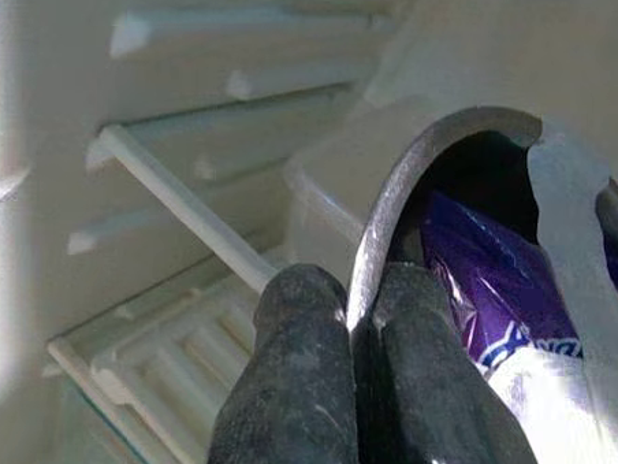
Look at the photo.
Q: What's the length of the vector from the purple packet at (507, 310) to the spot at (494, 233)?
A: About 1.8cm apart.
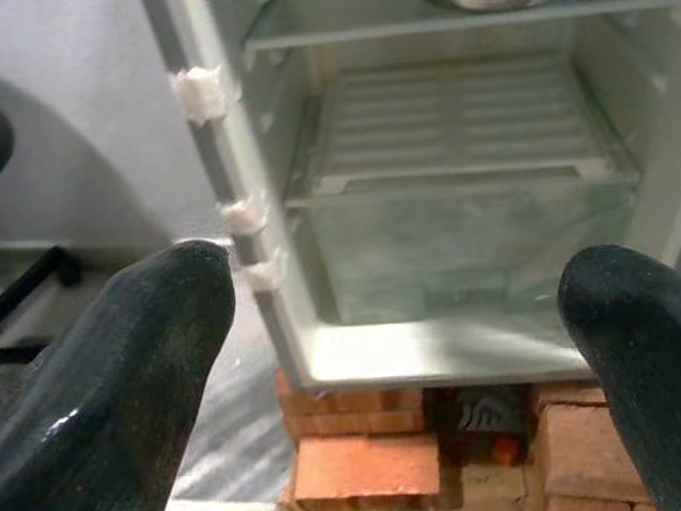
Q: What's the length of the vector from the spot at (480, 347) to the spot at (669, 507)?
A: About 63.2cm apart.
